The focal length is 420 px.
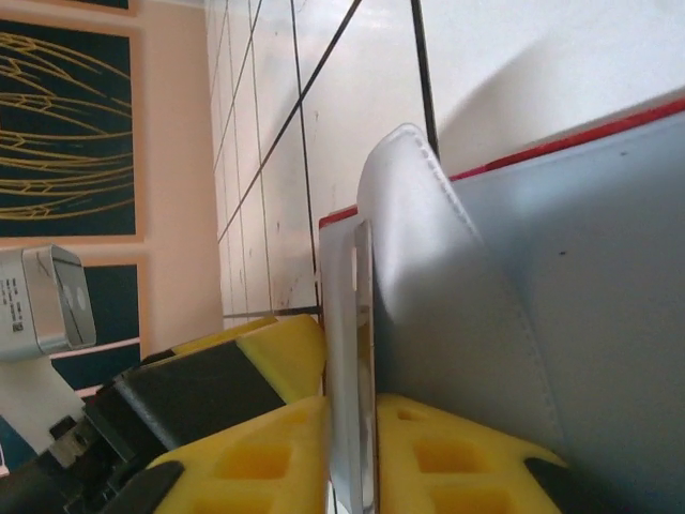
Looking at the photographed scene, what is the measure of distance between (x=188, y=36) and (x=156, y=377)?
0.699 metres

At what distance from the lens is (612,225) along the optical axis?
6.0 cm

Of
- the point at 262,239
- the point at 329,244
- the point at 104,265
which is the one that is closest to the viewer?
the point at 329,244

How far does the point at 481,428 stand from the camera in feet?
0.236

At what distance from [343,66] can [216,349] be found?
107mm

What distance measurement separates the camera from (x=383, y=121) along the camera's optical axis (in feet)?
0.412

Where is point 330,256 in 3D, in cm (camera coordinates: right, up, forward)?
(-0.4, 0.2, 13.8)

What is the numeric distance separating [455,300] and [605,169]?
36 millimetres

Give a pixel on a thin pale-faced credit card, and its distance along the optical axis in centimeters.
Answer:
(363, 353), 10.1 centimeters

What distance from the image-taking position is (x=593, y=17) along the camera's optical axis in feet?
0.206

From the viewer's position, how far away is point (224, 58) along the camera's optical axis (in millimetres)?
447

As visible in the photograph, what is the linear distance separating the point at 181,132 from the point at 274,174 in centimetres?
46.0

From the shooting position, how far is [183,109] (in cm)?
64.8

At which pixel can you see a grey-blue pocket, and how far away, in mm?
(514, 278), 76 mm

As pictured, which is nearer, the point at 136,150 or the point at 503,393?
the point at 503,393

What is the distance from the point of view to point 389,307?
0.346ft

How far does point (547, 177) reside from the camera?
7.1cm

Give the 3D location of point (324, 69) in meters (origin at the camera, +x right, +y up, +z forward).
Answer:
(-0.007, 0.077, 0.170)

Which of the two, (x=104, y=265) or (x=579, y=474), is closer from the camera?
(x=579, y=474)
